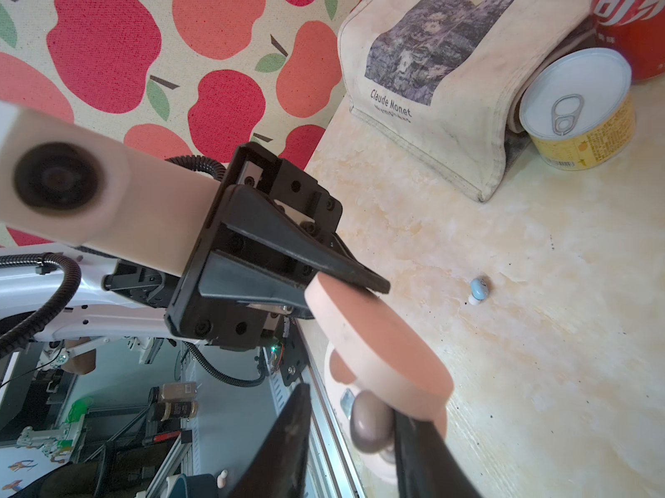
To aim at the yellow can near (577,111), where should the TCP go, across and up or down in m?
right by 0.185 m / up by 0.074 m

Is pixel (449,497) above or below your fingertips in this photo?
below

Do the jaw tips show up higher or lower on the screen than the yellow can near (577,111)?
lower

